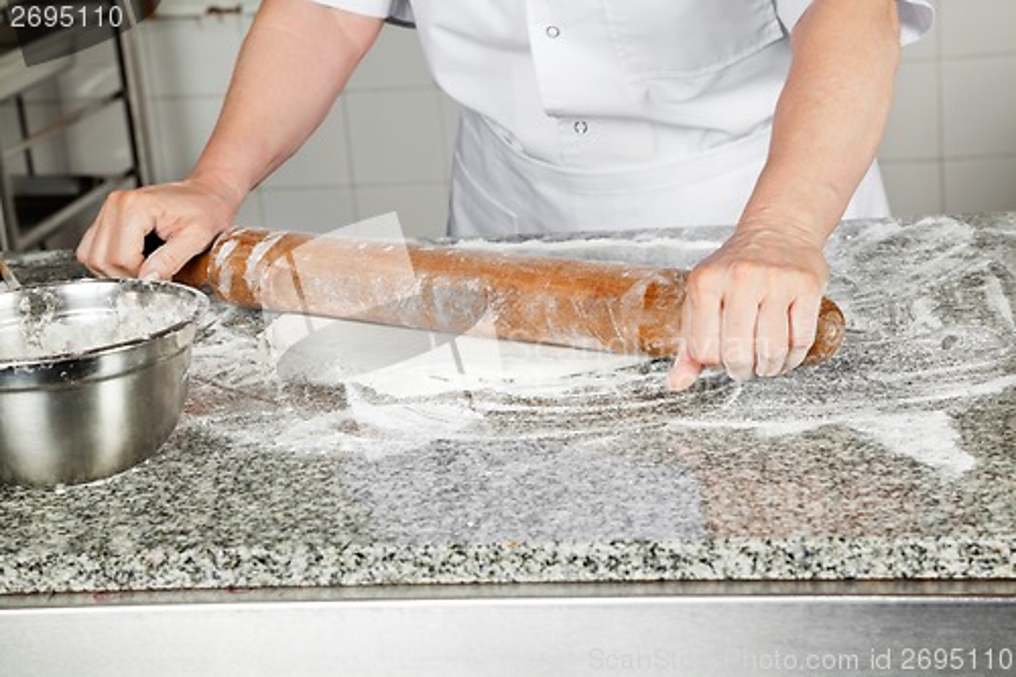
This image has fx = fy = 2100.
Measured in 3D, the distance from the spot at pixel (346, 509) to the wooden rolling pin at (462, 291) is 0.27m.
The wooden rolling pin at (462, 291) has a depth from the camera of 1.46m.
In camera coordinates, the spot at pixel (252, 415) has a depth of 1.38m.
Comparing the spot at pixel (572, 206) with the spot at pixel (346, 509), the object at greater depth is the spot at pixel (572, 206).
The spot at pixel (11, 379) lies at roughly 1.24m from the camera.
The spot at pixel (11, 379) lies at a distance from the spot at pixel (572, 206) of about 0.74m.
